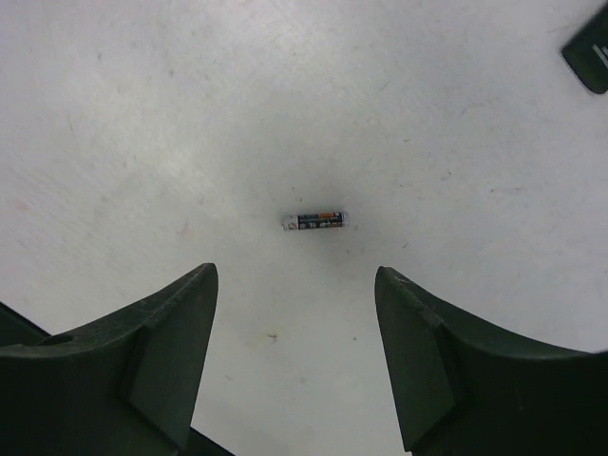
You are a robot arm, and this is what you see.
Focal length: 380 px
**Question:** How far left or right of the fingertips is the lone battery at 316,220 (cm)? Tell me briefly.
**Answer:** Close to 1.2 cm right.

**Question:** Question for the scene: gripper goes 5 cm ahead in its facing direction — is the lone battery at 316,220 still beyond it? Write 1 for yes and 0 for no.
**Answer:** 1

